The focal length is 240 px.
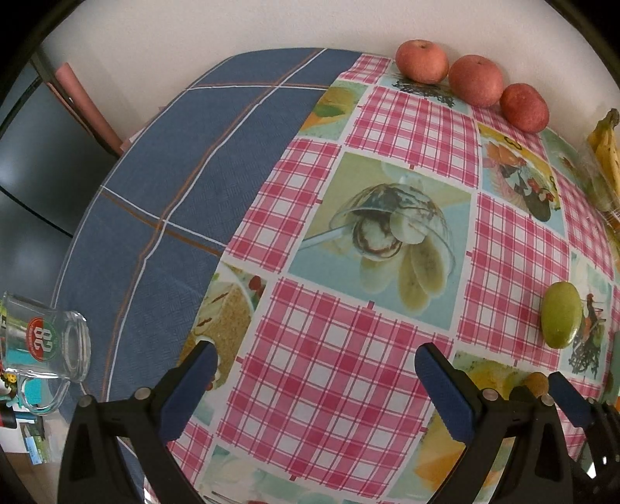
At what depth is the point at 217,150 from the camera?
20.3cm

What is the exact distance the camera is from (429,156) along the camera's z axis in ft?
0.556

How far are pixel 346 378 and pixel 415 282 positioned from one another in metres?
0.074

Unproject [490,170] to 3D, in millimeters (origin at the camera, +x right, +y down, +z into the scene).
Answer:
(162, -95, 159)

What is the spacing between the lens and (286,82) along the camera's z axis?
0.235 m

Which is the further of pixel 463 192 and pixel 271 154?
pixel 271 154

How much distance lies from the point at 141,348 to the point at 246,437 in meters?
0.110

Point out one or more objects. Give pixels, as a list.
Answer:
- glass mug (43,349)

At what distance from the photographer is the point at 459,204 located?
0.156 metres

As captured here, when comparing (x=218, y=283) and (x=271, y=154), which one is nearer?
(x=218, y=283)

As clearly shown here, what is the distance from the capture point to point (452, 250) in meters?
0.147

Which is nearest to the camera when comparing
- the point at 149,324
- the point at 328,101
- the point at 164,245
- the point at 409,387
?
the point at 409,387

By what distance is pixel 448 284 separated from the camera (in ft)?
0.461

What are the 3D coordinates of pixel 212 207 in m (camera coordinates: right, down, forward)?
(-0.085, -0.054, 0.180)

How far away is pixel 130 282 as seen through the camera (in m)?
0.170

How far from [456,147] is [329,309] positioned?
187 mm

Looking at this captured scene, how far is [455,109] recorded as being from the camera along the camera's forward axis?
7.51 inches

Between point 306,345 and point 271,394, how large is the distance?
39mm
